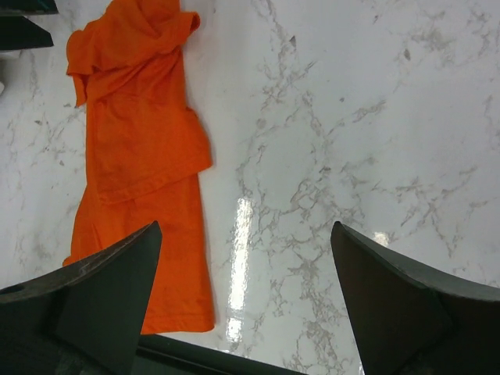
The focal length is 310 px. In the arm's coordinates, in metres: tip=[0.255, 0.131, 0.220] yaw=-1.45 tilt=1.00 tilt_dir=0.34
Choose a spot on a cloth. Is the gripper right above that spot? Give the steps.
Cloth: at (148, 148)
Spot straight below the gripper: (307, 223)
Error right in the image ≈ -0.203 m
Error up in the image ≈ 0.101 m
Image right, in the arm's axes = (cos(yaw), sin(yaw)) = (cos(-1.45), sin(-1.45)) = (0.121, -0.993)
Image up, in the arm's axes = (-sin(yaw), cos(yaw)) = (0.993, 0.121)
Move = error right × image right + error up × image up = -0.203 × (0.121, -0.993) + 0.101 × (0.993, 0.121) = (0.076, 0.214) m
Target = tip + move = (0.255, 0.131) + (0.076, 0.214) = (0.331, 0.345) m
Length of the move = √(0.076² + 0.214²) = 0.227 m
Lined up (within 0.02 m)? 0.227 ≥ 0.02, so no
